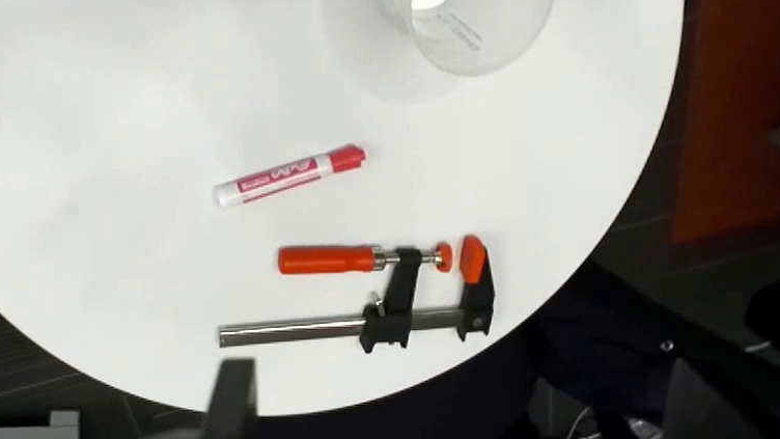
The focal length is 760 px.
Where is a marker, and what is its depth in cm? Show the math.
Location: (276, 180)
Endpoints: (215, 198), (364, 153)
Apparent size = sqrt((364 - 215)^2 + (198 - 153)^2) = 156 px
Real size: about 12.5 cm
Depth = focal length * real size / apparent size = 760 * 12.5 / 156 = 60.9 cm
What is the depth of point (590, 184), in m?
0.685
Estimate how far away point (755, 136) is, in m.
1.671
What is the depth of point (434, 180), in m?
0.647
